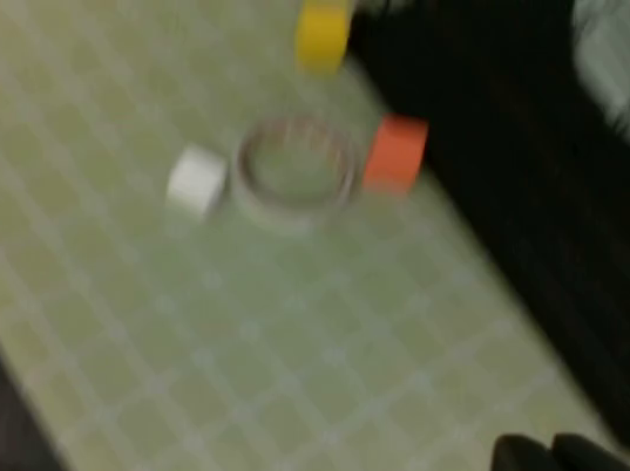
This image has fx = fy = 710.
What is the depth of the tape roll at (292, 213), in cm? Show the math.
Real size ≈ 9.4 cm
Opposite edges: (234, 174), (356, 174)
Apparent size = 356 − 234 = 122 px
Depth = focal length × real size / apparent size = 710 × 9.4 / 122 = 54.7 cm
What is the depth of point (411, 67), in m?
0.56
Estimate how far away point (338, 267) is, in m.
0.53
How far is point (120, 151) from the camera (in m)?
0.54
